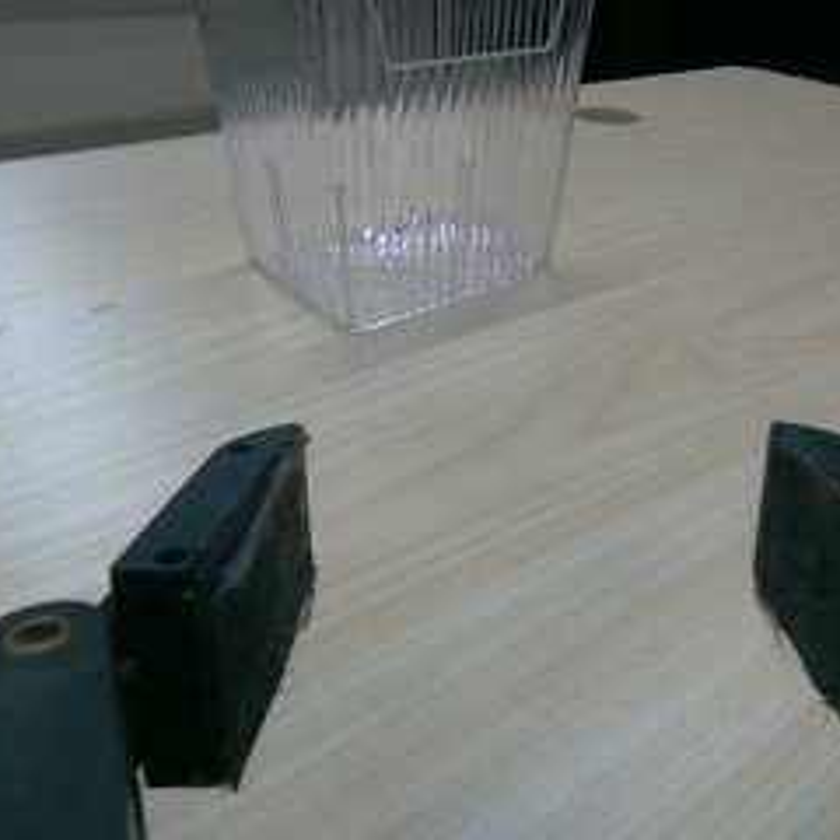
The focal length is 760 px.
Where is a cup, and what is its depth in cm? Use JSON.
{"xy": [397, 99], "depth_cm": 22.0}
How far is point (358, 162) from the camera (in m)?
0.223
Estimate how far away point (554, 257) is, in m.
0.316
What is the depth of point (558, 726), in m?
0.136
